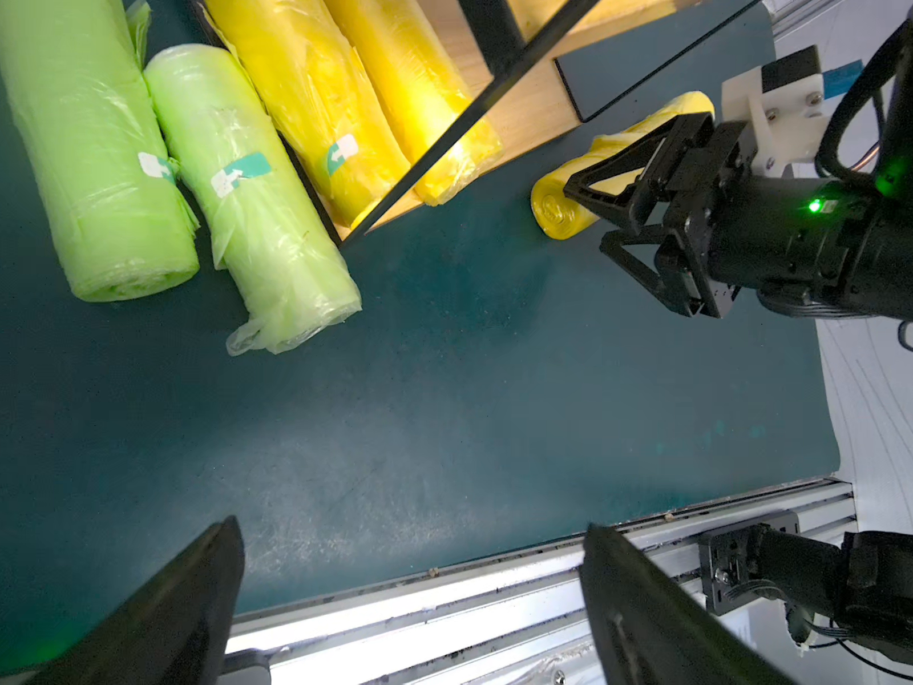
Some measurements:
The lime green roll @ column 120, row 217: still ahead of the fingertips after they advance 8 in in the direction they face? No.
distance gripper fingertips→the labelled yellow roll @ column 288, row 44? Use inches. Round it. Leave out the unit. 8
How far do I need to slide sideways to line up with the lime green roll @ column 120, row 217? Use inches. Round it. 5 left
